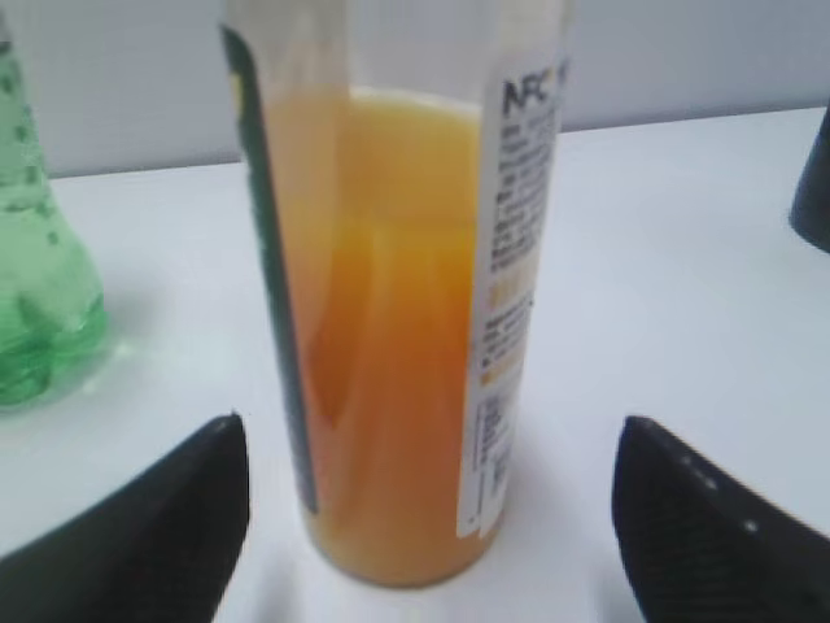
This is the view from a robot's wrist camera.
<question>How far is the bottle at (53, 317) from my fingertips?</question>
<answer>11.6 cm in a straight line.</answer>
